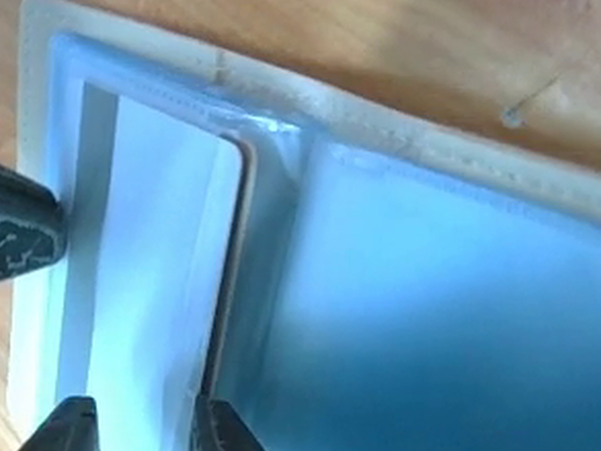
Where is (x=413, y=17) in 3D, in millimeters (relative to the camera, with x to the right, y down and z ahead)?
(15, -29, 131)

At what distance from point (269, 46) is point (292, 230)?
0.030m

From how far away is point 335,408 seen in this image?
14.6 cm

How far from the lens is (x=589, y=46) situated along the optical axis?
0.118m

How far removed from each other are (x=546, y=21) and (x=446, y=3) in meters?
0.014

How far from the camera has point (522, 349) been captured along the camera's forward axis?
12.7 centimetres

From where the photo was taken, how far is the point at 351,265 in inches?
5.53

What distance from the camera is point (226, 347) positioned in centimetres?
15.1

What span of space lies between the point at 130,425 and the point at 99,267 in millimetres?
33

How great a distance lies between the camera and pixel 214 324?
5.89 inches

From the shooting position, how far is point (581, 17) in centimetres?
11.8

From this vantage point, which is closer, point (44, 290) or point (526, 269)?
point (526, 269)

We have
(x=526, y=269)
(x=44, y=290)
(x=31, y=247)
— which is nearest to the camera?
(x=526, y=269)

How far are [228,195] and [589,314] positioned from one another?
0.182ft

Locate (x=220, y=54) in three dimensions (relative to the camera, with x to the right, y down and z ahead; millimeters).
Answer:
(-14, -29, 152)

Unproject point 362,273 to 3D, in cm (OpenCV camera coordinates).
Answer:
(0.9, 0.8, 14.0)

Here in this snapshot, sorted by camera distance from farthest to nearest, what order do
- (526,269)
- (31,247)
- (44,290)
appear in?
(44,290), (31,247), (526,269)

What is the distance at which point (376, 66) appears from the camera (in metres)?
0.136

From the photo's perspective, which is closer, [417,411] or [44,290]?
[417,411]

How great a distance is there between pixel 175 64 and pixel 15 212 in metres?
0.040

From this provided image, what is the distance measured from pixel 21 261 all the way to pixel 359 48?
7.7 cm

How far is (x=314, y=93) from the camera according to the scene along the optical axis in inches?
5.59

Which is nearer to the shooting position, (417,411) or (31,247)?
(417,411)
